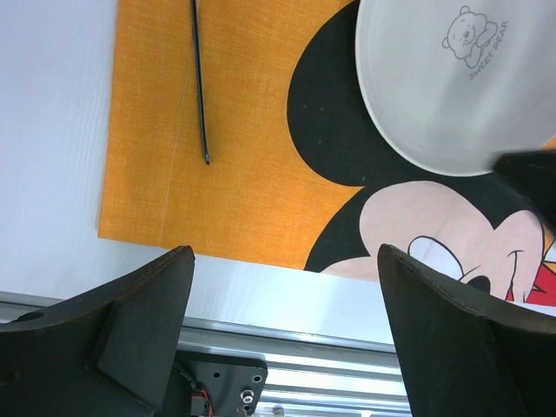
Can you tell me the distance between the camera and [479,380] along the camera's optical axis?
7.0 centimetres

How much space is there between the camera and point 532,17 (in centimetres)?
24.9

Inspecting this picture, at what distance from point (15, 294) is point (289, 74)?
0.898 feet

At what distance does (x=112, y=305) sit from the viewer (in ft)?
0.271

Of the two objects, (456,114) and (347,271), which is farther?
(347,271)

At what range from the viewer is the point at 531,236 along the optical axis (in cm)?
33.5

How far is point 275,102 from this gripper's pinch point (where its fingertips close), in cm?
13.5

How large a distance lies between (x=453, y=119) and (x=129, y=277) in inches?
10.41

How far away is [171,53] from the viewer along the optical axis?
0.221 meters

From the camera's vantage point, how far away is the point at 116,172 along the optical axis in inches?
9.59

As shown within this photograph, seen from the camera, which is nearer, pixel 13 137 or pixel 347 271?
pixel 13 137

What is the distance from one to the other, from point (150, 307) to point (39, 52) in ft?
0.658

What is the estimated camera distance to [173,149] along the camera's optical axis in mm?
244

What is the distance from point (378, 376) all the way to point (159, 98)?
354 mm

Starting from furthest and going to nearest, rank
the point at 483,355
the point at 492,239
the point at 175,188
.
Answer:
the point at 492,239 → the point at 175,188 → the point at 483,355

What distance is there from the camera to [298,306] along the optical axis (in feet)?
1.046

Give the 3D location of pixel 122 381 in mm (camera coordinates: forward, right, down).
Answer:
(85, -41, 44)

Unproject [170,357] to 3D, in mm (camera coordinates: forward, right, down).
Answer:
(120, -40, 53)

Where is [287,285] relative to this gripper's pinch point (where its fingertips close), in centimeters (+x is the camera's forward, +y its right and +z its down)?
(15.8, 0.3, 5.0)

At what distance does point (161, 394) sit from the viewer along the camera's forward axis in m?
0.111

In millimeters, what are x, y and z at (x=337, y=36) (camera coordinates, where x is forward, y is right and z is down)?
(234, 38, -120)

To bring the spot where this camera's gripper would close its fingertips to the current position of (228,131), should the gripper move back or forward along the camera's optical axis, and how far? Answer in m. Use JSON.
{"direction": "forward", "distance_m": 0.097}

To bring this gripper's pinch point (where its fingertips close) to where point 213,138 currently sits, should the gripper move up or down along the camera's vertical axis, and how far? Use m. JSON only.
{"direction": "up", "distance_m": 0.070}

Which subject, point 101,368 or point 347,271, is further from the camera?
point 347,271

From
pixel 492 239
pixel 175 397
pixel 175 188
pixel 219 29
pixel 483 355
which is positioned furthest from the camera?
pixel 492 239

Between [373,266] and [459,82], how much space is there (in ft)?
0.552

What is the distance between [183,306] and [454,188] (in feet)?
0.844
